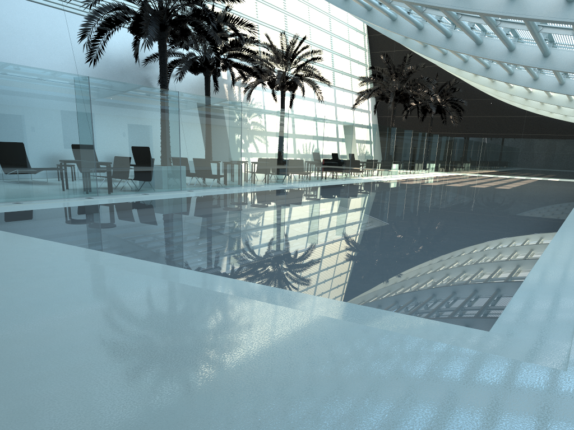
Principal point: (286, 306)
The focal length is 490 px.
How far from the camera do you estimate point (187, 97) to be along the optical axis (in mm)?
13578

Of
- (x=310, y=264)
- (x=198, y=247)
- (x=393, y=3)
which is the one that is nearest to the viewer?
(x=310, y=264)

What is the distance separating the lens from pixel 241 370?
2871 millimetres

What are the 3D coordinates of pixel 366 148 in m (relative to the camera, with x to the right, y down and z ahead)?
(3.94, -7.82, 24.28)

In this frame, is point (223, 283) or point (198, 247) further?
point (198, 247)

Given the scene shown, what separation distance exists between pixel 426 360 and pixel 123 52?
2090 cm

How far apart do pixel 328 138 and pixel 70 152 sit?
1249 cm

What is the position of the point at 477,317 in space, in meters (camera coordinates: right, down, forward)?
(1.62, 0.10, 4.14)

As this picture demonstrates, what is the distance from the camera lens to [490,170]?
3655 cm

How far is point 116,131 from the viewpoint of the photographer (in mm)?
11849

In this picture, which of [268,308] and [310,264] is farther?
[310,264]

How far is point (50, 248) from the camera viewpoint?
6.02 meters

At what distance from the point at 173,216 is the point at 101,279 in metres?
4.81

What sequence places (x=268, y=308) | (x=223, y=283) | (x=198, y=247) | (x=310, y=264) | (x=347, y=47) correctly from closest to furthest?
(x=268, y=308)
(x=223, y=283)
(x=310, y=264)
(x=198, y=247)
(x=347, y=47)

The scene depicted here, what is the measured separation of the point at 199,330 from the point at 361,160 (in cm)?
2233

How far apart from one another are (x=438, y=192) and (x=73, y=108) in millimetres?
12409

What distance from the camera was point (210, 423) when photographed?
231cm

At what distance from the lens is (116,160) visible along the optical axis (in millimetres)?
12014

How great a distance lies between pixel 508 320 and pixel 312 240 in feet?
12.4

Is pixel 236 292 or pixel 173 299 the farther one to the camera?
pixel 236 292

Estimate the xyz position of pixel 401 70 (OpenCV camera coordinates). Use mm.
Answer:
(6549, -13475, 27922)

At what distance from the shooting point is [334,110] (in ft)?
114

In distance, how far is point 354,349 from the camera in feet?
10.6
